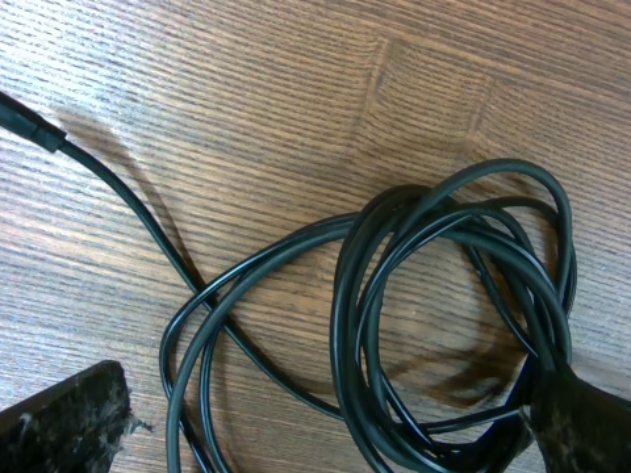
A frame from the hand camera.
The point at (201, 180) is at a depth of 13.6 cm.
From the lens, the point at (104, 91) is about 13.1 cm away.
Relative to the point at (556, 430), the point at (238, 210) is further back by 5.5 cm.
The direct distance between the point at (238, 210) and the point at (121, 270) works out to 4.2 cm.
The point at (228, 225) appears at a camera distance of 13.9 cm.
Along the camera's viewing axis, the point at (121, 270) is 13.9 cm out.
From the viewpoint of this photo, the point at (193, 302) is 13.3 cm away.
